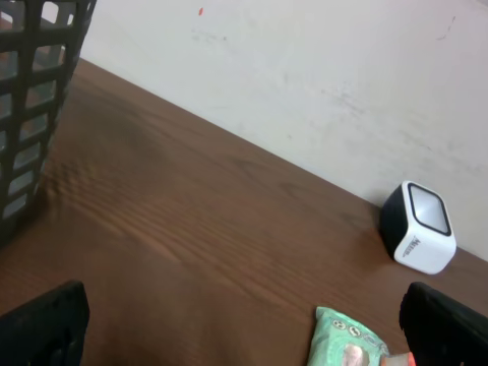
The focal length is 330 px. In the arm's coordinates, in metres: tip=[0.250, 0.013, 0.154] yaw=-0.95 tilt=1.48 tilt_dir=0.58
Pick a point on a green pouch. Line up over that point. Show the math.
Green pouch: at (347, 346)
Spot straight below the gripper: below the picture
Gap right in the picture ~ 0.162 m
Gap up in the picture ~ 0.105 m
Picture right, in the arm's axes = (cos(yaw), sin(yaw)) = (cos(-0.95), sin(-0.95)) = (0.582, -0.813)
Picture up, in the arm's axes = (-sin(yaw), cos(yaw)) = (0.813, 0.582)
Move = gap right * picture right + gap up * picture up = 0.162 * (0.582, -0.813) + 0.105 * (0.813, 0.582) = (0.180, -0.071) m
Target = tip + move = (0.250, 0.013) + (0.180, -0.071) = (0.430, -0.058) m
Distance to move = sqrt(0.180**2 + (-0.071)**2) = 0.193 m
Lined up before the move (within 0.02 m)? 0.193 >= 0.02, so no
